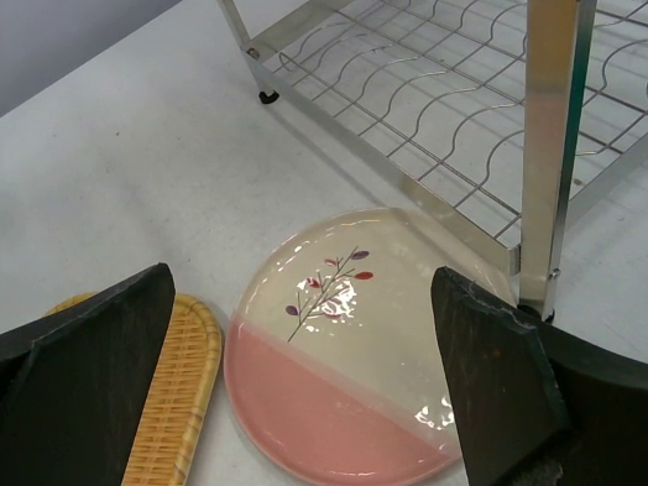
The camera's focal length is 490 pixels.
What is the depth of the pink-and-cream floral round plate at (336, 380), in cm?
36.3
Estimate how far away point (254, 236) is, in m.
0.444
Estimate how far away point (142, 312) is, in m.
0.125
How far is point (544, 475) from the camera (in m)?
0.076
